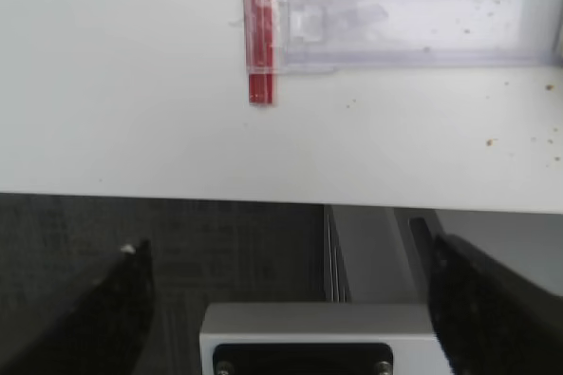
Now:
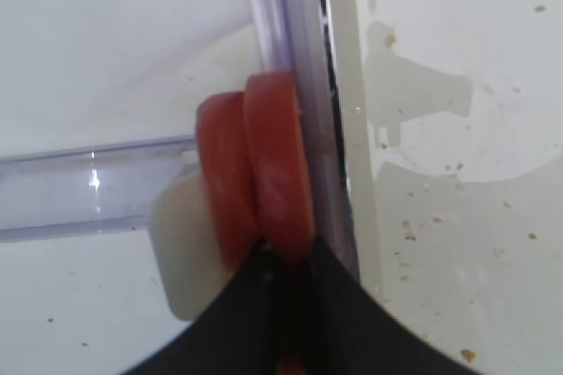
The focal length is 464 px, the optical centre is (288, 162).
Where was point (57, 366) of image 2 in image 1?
out of view
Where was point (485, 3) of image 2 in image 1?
out of view
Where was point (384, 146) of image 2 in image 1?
out of view
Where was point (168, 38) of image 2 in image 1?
out of view
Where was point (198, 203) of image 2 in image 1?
out of view
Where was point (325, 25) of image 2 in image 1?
out of view
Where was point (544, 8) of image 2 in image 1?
out of view
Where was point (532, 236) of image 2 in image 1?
out of view
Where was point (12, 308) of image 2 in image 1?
out of view
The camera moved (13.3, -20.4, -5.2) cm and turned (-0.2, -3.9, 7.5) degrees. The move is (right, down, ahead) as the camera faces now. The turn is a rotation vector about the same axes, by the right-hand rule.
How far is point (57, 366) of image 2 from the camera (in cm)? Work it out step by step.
In image 1: out of view, so can't triangulate
Estimated depth ≈ 21.9 cm
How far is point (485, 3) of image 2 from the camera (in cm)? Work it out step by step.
In image 1: out of view, so can't triangulate
Estimated depth ≈ 14.1 cm
